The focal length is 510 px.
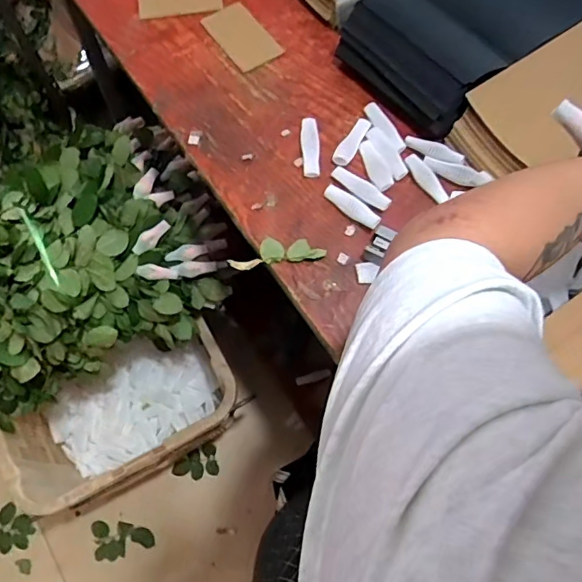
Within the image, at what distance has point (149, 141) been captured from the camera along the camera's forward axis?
1115 mm

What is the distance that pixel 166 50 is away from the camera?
852 mm

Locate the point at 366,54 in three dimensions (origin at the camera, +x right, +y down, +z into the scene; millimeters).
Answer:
(112, -352, 758)

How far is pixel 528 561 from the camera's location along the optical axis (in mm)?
98

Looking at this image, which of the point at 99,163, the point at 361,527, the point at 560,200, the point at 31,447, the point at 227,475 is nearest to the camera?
the point at 361,527

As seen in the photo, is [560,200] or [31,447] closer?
[560,200]

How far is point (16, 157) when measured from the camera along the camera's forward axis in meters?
1.758

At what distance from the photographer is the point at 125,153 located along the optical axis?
1.075 metres

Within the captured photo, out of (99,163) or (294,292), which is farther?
(99,163)

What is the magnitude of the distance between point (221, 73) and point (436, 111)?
1.150ft

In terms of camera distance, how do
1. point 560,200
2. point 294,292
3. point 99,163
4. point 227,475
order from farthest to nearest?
1. point 227,475
2. point 99,163
3. point 294,292
4. point 560,200

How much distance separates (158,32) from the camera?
85.6cm

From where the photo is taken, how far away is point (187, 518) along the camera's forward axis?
133.8cm

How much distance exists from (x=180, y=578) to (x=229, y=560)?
0.125 m

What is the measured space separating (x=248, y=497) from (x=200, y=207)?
0.793 m

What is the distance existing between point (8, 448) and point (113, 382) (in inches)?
12.42

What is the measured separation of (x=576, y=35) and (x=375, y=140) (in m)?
0.332

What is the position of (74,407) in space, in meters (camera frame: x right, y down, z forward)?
(-0.559, 0.302, 1.318)

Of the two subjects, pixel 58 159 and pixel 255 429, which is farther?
pixel 255 429

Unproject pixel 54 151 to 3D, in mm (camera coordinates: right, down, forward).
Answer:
(-494, -290, 1063)

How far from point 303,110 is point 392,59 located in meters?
0.151

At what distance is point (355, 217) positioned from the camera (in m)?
0.709

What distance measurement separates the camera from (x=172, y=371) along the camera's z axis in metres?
1.342
